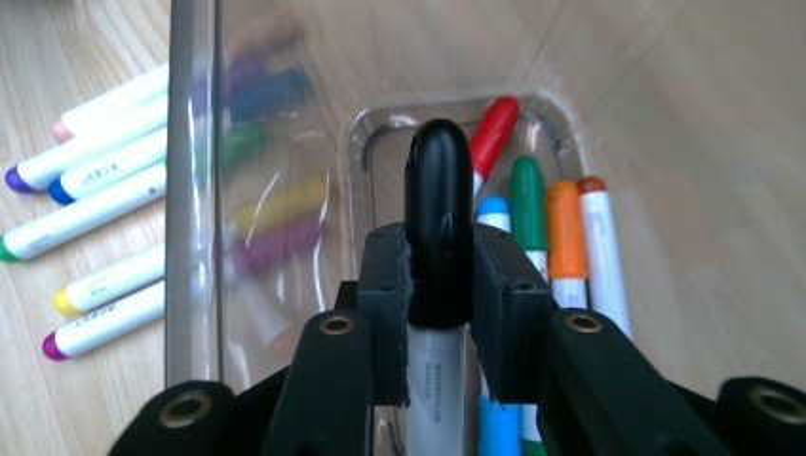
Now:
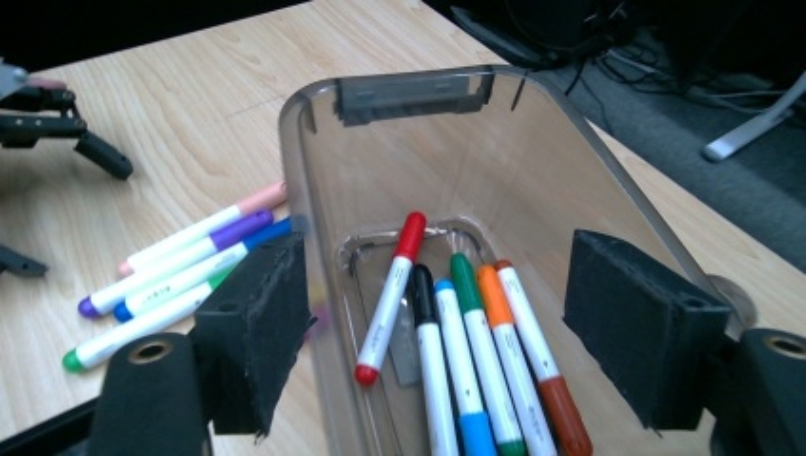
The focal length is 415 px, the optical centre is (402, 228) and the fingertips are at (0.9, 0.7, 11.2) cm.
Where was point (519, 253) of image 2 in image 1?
[621, 163]
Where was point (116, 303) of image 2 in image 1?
[52, 178]
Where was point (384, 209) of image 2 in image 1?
[427, 69]
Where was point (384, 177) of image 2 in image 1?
[438, 15]
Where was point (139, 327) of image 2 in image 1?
[82, 215]
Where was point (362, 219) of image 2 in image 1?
[392, 82]
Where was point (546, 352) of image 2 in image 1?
[624, 328]
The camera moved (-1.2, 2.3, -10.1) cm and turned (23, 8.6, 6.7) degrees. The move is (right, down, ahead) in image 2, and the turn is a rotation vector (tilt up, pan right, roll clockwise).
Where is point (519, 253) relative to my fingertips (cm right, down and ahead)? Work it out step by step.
Match in image 1: (621, 163)
Lens distortion: small
Without the rotation = (621, 163) rotated by (-23, -8.6, -6.7) degrees = (549, 310)
Disparity in y = 310 - 253 = 57 px
Pixels from centre = 310 - 228 = 82 px
Depth = (focal length * move down - pixels from centre * move ahead) / disparity = (415 * 2.3 - 82 * (-10.1)) / 57 = (954.5 - (-828.2)) / 57 = 1782.7 / 57 = 31.3 cm
Right of the camera = (x - centre x) * depth / focal length = (519 - 402) * 31.3 / 415 = 8.8 cm
Down from the camera = (y - centre y) * depth / focal length = (253 - 228) * 31.3 / 415 = 1.9 cm
Offset = (right, down, depth) - fingertips = (8.8, 1.9, 31.3) - (0.9, 0.7, 11.2) = (7.9, 1.2, 20.1) cm
Between the fingers? no
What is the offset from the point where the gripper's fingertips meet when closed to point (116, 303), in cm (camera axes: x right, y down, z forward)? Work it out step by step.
Match in image 1: (52, 178)
Lens distortion: small
Without the rotation = (52, 178) rotated by (-23, -8.6, -6.7) degrees = (-92, 410)
Disparity in x = -92 - 116 = -208 px
Pixels from centre = -92 - 402 = -494 px
Depth = (focal length * move right - pixels from centre * move ahead) / disparity = (415 * (-1.2) - (-494) * (-10.1)) / (-208) = (-498 - 4989.4) / (-208) = -5487.4 / (-208) = 26.4 cm
Right of the camera ~ -18.4 cm
Down from the camera ~ 4.8 cm
Offset = (right, down, depth) - fingertips = (-18.4, 4.8, 26.4) - (0.9, 0.7, 11.2) = (-19.3, 4.1, 15.2) cm
Between the fingers? no
